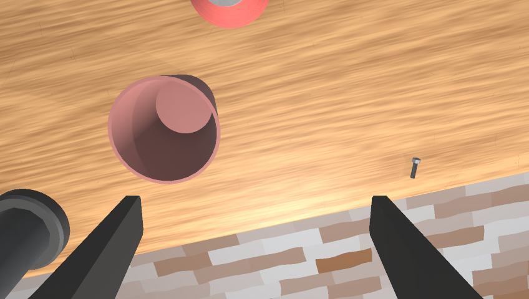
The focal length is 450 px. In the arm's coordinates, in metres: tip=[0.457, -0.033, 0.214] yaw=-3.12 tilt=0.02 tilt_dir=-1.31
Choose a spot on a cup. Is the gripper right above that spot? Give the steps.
Cup: at (165, 128)
Going straight down, the gripper lands at: (258, 82)
Gap right in the picture ~ -0.095 m
Gap up in the picture ~ -0.045 m
Picture right, in the arm's axes = (cos(yaw), sin(yaw)) = (cos(-3.12), sin(-3.12)) = (-1.000, -0.022)
Picture up, in the arm's axes = (-sin(yaw), cos(yaw)) = (0.022, -1.000)
Move = gap right * picture right + gap up * picture up = -0.095 * (-1.000, -0.022) + (-0.045) * (0.022, -1.000) = (0.094, 0.047) m
New position = tip + move = (0.457, -0.033) + (0.094, 0.047) = (0.551, 0.014) m
Length of the move = sqrt(0.094**2 + 0.047**2) = 0.105 m
Lined up (within 0.02 m)? 0.105 >= 0.02, so no
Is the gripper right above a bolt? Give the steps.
Bolt: at (414, 167)
Going straight down, the gripper lands at: (258, 82)
Gap right in the picture ~ 0.165 m
Gap up in the picture ~ -0.089 m
Picture right, in the arm's axes = (cos(yaw), sin(yaw)) = (cos(-3.12), sin(-3.12)) = (-1.000, -0.022)
Picture up, in the arm's axes = (-sin(yaw), cos(yaw)) = (0.022, -1.000)
Move = gap right * picture right + gap up * picture up = 0.165 * (-1.000, -0.022) + (-0.089) * (0.022, -1.000) = (-0.167, 0.085) m
New position = tip + move = (0.457, -0.033) + (-0.167, 0.085) = (0.290, 0.052) m
Length of the move = sqrt((-0.167)**2 + 0.085**2) = 0.187 m
Lined up (within 0.02 m)? 0.187 >= 0.02, so no
